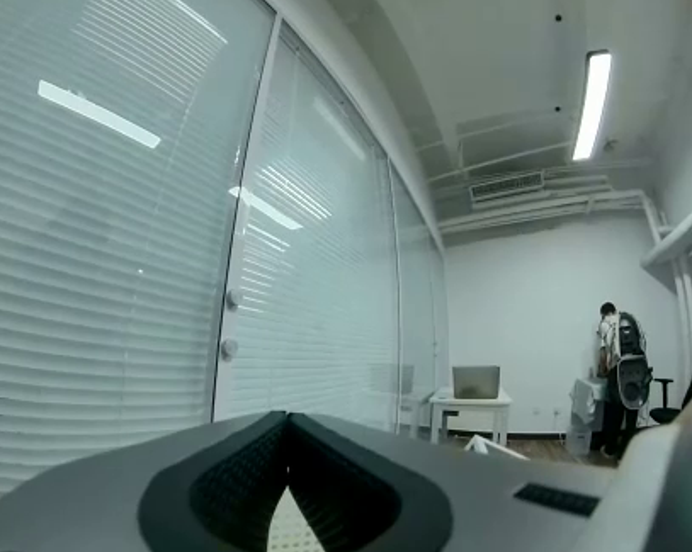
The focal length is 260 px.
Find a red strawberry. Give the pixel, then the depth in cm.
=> Not visible
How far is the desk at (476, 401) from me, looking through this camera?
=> Around 172 centimeters
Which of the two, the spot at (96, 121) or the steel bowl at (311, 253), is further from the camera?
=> No steel bowl in this image
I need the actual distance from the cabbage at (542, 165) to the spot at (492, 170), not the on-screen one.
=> Cabbage not found
